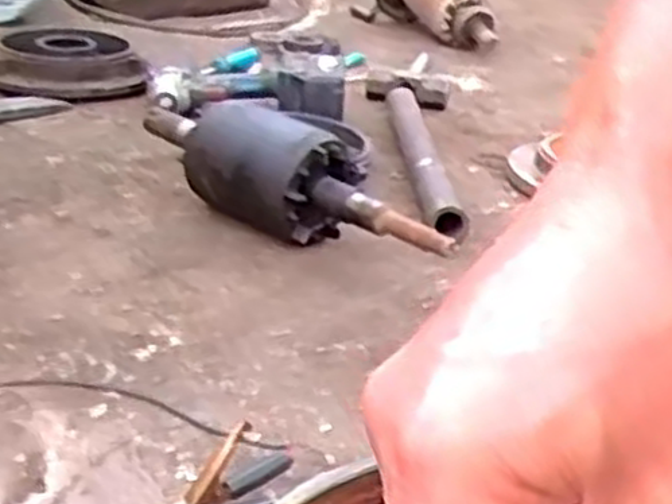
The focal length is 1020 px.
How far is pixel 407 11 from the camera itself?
191.4cm

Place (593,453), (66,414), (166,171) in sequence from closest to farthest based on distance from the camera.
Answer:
(593,453)
(66,414)
(166,171)

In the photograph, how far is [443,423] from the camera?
0.673ft

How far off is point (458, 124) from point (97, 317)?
2.288 feet

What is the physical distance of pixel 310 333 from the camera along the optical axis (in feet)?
2.66

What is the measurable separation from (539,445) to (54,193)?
34.84 inches

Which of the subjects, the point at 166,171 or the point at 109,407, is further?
the point at 166,171

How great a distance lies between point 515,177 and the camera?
3.972 feet

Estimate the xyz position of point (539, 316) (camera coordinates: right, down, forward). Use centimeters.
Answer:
(4.2, 1.3, 20.9)

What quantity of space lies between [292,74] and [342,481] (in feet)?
3.28

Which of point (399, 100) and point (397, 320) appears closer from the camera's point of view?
point (397, 320)

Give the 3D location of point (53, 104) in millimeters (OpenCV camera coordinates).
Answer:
(-340, -177, 1257)

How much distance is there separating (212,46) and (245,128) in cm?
75.9

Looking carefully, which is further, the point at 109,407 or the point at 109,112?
the point at 109,112

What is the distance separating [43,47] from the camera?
1354mm

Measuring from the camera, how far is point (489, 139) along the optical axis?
1337 mm

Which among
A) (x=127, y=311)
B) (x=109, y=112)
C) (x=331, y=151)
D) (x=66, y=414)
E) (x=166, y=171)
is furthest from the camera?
(x=109, y=112)

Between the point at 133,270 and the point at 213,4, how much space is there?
1017 mm

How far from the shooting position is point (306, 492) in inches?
11.07

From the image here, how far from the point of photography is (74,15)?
186.1 centimetres

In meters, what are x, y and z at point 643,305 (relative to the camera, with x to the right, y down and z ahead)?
(0.062, 0.011, 0.203)

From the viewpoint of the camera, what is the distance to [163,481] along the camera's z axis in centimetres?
62.7

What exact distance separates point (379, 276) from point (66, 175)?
0.36 meters
